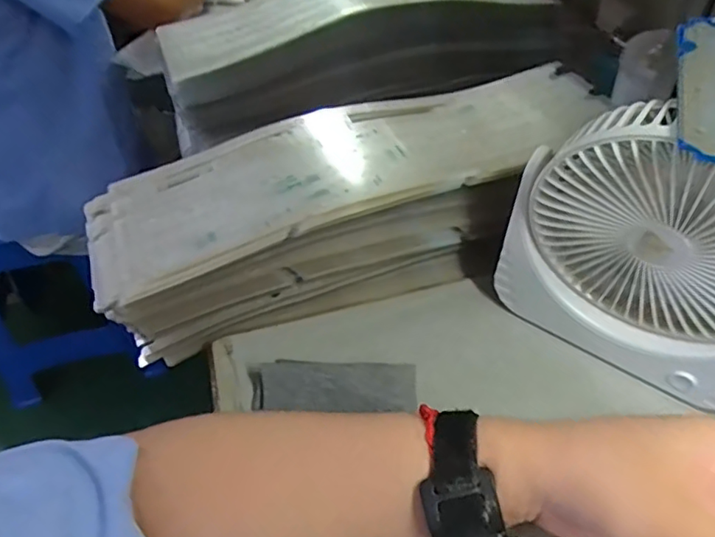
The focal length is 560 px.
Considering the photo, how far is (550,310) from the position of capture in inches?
17.35

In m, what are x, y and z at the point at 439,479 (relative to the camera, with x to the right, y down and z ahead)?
(0.040, 0.103, 0.274)

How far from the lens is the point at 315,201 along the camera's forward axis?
16.63 inches

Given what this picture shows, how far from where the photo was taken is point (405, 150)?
459 millimetres

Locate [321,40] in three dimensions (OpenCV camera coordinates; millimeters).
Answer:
(-35, -220, 544)

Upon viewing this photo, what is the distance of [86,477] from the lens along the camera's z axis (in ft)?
0.958

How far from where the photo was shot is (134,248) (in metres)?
0.417

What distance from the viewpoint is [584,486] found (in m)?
0.249

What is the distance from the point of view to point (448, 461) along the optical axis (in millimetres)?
279

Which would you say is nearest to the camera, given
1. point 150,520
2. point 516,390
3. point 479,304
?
point 150,520

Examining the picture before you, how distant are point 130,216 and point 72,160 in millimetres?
791

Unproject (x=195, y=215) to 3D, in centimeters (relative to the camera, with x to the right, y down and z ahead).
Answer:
(-12.3, -4.0, 42.7)

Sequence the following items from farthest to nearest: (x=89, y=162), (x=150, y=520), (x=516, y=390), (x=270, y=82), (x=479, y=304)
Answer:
(x=89, y=162)
(x=270, y=82)
(x=479, y=304)
(x=516, y=390)
(x=150, y=520)

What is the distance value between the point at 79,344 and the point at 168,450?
3.875ft

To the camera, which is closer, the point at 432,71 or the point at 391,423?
the point at 391,423

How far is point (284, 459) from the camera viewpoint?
0.302 meters

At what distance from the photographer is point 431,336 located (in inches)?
17.85

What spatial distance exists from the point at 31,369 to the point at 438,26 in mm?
1305

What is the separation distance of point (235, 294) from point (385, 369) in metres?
0.134

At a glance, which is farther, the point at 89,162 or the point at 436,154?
the point at 89,162

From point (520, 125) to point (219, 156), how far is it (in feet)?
0.860

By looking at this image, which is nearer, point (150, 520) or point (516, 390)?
point (150, 520)

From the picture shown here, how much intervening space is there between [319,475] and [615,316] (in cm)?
25.3
